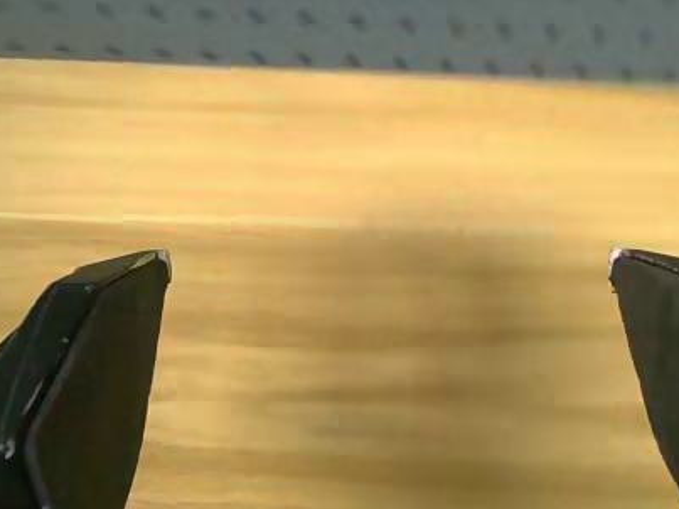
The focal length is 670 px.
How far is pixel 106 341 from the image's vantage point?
0.259 feet

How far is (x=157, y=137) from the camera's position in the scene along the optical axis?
29.0 cm

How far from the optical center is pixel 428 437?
226 millimetres

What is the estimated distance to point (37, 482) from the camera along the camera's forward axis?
0.064 meters

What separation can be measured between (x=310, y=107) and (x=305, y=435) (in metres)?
0.151

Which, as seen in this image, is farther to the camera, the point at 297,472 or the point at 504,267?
the point at 504,267

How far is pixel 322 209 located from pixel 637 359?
0.184 m

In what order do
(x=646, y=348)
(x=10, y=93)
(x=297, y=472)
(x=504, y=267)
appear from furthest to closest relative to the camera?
(x=10, y=93) > (x=504, y=267) > (x=297, y=472) > (x=646, y=348)

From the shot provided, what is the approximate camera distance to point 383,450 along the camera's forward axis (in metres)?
0.223

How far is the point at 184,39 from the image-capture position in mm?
310

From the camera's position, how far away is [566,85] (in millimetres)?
326

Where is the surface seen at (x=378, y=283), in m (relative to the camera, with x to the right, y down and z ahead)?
(0.014, 0.011, 0.255)

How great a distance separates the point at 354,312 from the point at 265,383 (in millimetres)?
42

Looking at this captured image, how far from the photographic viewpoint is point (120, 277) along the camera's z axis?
8.5 cm

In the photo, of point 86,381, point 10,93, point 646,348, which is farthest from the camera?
point 10,93

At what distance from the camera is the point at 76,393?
0.233ft

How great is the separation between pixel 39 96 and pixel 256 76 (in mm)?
100

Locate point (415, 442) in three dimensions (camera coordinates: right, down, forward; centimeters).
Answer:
(2.5, 6.2, 22.5)

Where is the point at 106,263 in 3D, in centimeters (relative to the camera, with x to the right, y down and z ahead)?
(-3.4, 0.1, 9.6)

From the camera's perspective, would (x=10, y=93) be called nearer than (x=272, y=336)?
No

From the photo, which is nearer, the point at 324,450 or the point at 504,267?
the point at 324,450

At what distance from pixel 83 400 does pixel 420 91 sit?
268 mm

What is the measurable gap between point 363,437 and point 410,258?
2.86 inches
